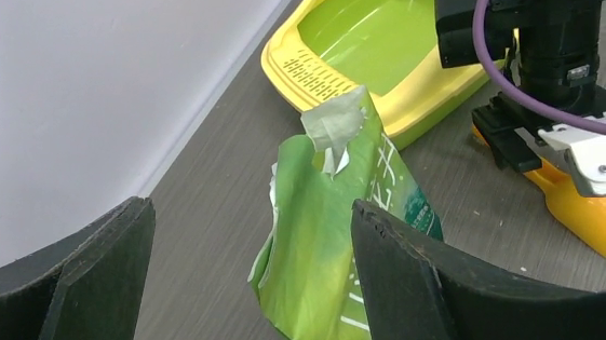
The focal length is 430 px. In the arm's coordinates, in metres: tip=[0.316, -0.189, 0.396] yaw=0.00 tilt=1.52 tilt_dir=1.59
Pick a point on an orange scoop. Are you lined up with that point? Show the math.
Orange scoop: at (582, 214)
Where the gripper would land if lowered vertically: (357, 330)
Offset right in the picture ≈ 0.212 m
Offset up in the picture ≈ 0.128 m
Picture right, in the arm's axes = (cos(yaw), sin(yaw)) = (cos(0.00), sin(0.00)) = (1.000, 0.000)
Picture up, in the arm's axes = (-sin(yaw), cos(yaw)) = (0.000, 1.000)
Move = offset right × picture right + offset up × picture up = 0.212 × (1.000, 0.000) + 0.128 × (0.000, 1.000) = (0.212, 0.128) m
Goal = tip + move = (0.316, -0.189) + (0.212, 0.128) = (0.528, -0.061) m
Distance to move = √(0.212² + 0.128²) = 0.248 m
Lined up (within 0.02 m)? 0.248 ≥ 0.02, so no
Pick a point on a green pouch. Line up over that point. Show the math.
Green pouch: at (345, 160)
Where the gripper would land if lowered vertically: (357, 330)
Offset right in the picture ≈ 0.013 m (as if seen from straight overhead; perspective puts the point's pixel left of the landing spot)
Offset up in the picture ≈ 0.117 m
Picture right, in the arm's axes = (cos(yaw), sin(yaw)) = (cos(0.00), sin(0.00)) = (1.000, 0.000)
Picture up, in the arm's axes = (-sin(yaw), cos(yaw)) = (0.000, 1.000)
Move = offset right × picture right + offset up × picture up = 0.013 × (1.000, 0.000) + 0.117 × (0.000, 1.000) = (0.013, 0.117) m
Goal = tip + move = (0.316, -0.189) + (0.013, 0.117) = (0.329, -0.072) m
Distance to move = √(0.013² + 0.117²) = 0.118 m
Already lined up (within 0.02 m)? 0.118 ≥ 0.02, so no
